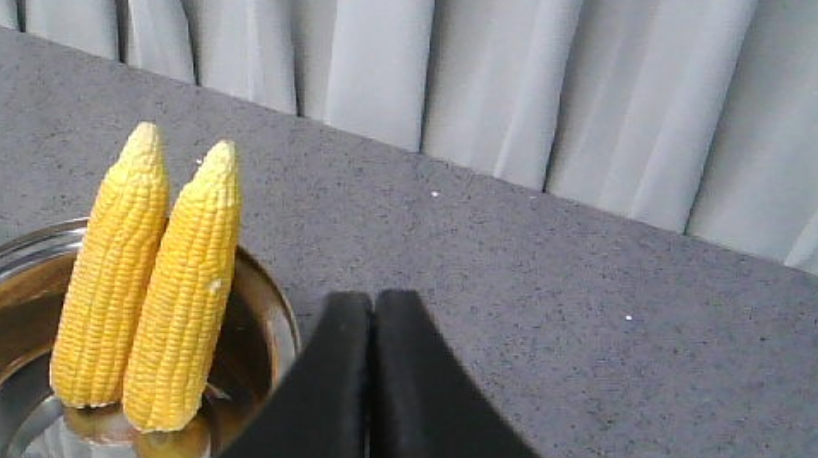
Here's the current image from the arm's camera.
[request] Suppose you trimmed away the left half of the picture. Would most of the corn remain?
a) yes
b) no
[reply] b
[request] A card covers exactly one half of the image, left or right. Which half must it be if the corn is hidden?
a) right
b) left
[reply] b
